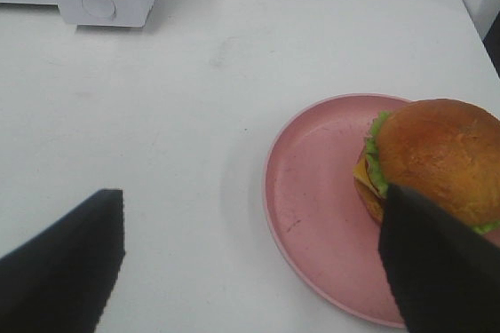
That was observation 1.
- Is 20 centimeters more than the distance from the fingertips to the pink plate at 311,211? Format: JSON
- {"result": false}
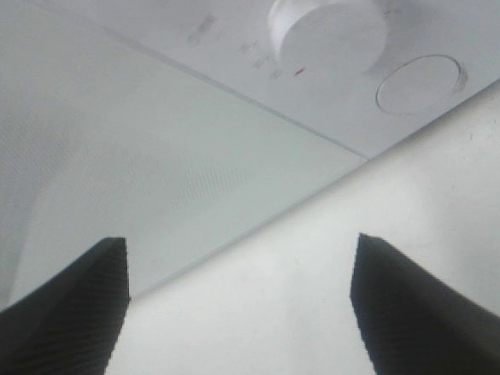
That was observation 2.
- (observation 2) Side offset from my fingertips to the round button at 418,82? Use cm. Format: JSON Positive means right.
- {"right_cm": 7.8}
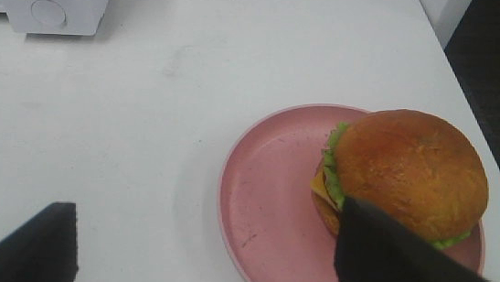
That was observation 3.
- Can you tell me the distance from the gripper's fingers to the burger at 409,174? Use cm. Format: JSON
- {"result_cm": 23.1}
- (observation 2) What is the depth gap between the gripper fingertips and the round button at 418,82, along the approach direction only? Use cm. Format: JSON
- {"result_cm": 7.8}
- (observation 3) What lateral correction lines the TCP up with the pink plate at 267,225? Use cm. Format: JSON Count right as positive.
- {"right_cm": 5.5}
